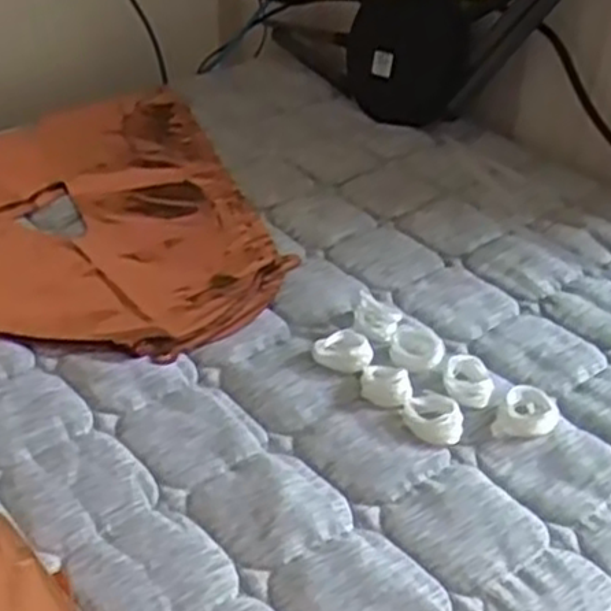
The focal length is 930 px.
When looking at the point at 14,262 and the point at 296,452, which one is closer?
the point at 296,452

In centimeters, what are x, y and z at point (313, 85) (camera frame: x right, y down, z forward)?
(0.7, -19.5, 81.9)

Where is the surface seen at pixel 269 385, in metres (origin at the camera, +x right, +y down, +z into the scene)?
(-0.020, 0.043, 0.503)

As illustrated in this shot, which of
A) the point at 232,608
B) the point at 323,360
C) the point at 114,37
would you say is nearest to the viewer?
the point at 232,608

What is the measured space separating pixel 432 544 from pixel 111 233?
313mm

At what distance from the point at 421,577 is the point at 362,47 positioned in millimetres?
490

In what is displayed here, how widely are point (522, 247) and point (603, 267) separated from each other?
5.3 centimetres

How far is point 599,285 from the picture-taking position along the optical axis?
23.21 inches

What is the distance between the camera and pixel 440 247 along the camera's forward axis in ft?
2.051

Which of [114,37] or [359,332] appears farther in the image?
[114,37]

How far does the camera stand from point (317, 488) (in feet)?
1.468

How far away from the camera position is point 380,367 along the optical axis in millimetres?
508

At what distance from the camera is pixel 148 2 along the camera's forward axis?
38.55 inches

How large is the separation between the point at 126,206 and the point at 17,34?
308mm

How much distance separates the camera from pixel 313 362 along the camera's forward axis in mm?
517

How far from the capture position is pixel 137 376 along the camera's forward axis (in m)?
0.506

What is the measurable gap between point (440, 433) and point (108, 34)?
0.563 meters

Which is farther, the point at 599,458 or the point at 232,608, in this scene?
the point at 599,458

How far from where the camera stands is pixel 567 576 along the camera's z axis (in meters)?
0.412

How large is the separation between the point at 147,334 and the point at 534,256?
257 millimetres

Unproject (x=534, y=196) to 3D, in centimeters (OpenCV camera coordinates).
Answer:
(16.5, -7.8, 66.6)

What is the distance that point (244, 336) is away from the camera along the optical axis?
0.538 meters

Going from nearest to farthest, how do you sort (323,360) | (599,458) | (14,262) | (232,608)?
(232,608) → (599,458) → (323,360) → (14,262)
